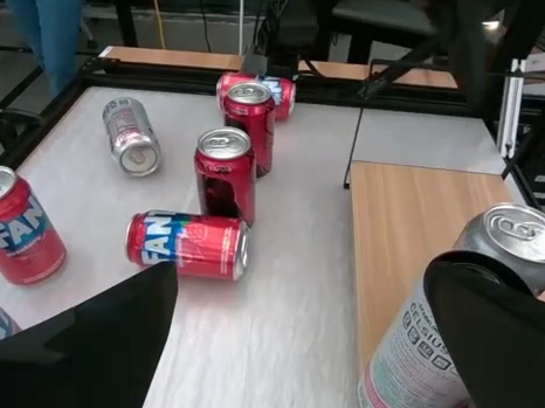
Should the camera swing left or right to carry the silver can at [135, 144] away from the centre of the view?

Right

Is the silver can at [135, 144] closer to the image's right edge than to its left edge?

No

